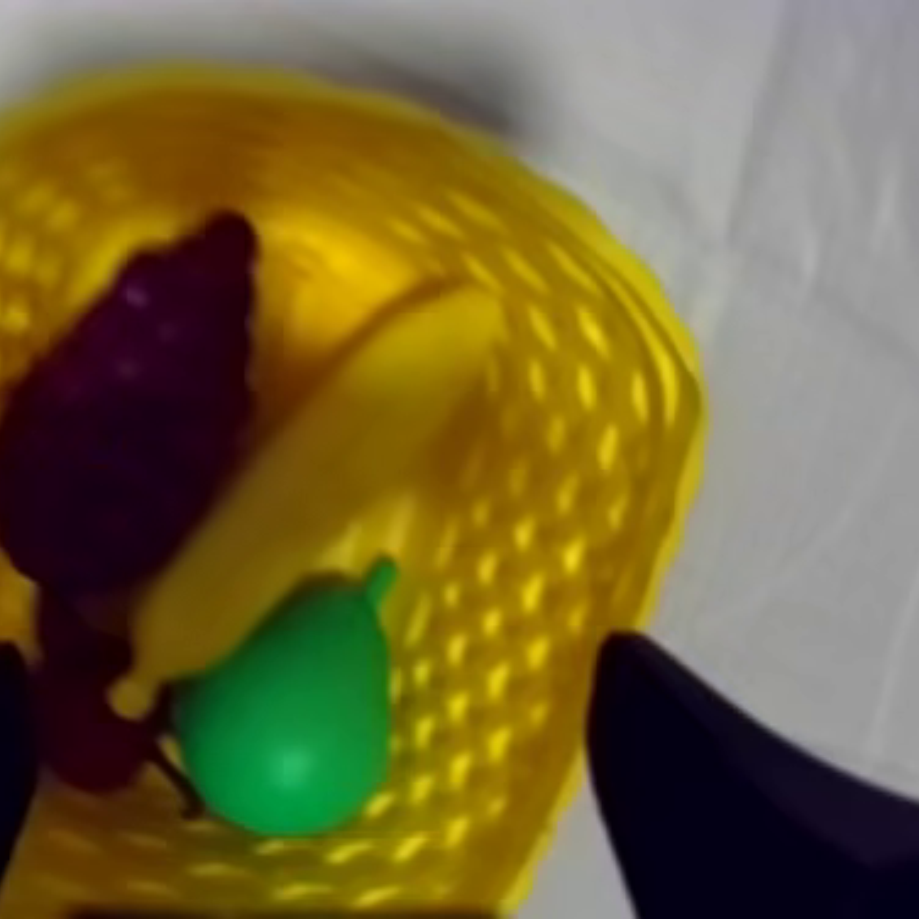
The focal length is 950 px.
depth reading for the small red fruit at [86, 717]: 249 mm.
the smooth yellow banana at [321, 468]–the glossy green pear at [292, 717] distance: 69 mm.
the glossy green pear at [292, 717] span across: 61 mm.
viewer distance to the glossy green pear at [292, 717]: 252 mm.
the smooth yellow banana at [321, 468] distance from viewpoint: 263 mm.
